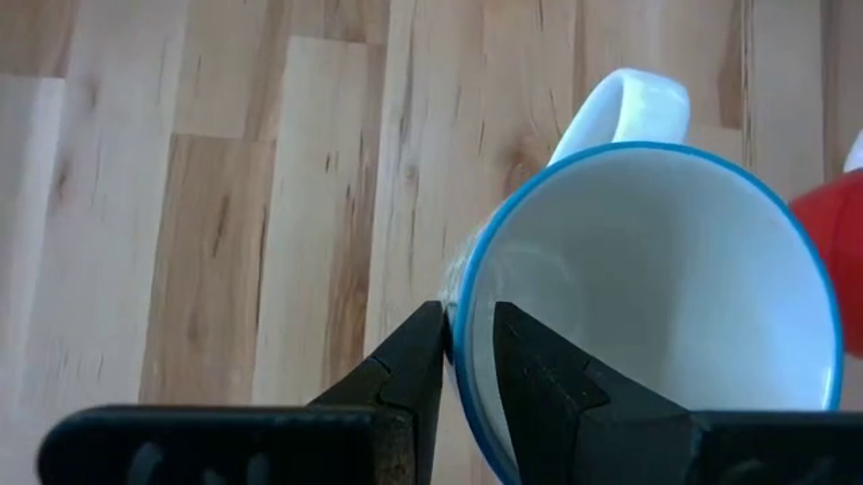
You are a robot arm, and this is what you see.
From the wrist cam's point of view, where is the white mug relative to the gripper's aim, horizontally and vertically? Report lengths in m. right 0.060, up 0.011
side-to-side offset of the handle @ 637,105 from fingertips
Report lengths in m. right 0.040
